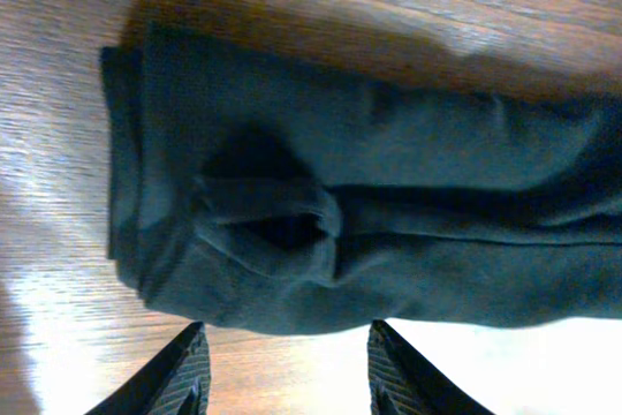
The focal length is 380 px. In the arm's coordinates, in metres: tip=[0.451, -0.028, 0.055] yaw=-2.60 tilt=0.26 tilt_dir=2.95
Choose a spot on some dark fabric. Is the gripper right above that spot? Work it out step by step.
Dark fabric: pixel (338, 200)
Going straight down, the gripper lands at: (273, 275)
Offset right in the picture ≈ 0.024 m
Offset up in the picture ≈ 0.014 m
Picture right, in the arm's axes = (cos(yaw), sin(yaw)) = (cos(-2.60), sin(-2.60)) = (-0.857, -0.516)
Picture up, in the arm's axes = (-sin(yaw), cos(yaw)) = (0.516, -0.857)
Move = offset right · picture right + offset up · picture up = 0.024 · (-0.857, -0.516) + 0.014 · (0.516, -0.857) = (-0.013, -0.024) m
New position = tip + move = (0.451, -0.028) + (-0.013, -0.024) = (0.438, -0.052) m
Length of the move = √((-0.013)² + (-0.024)²) = 0.027 m
Lined up (within 0.02 m)? 0.027 ≥ 0.02, so no
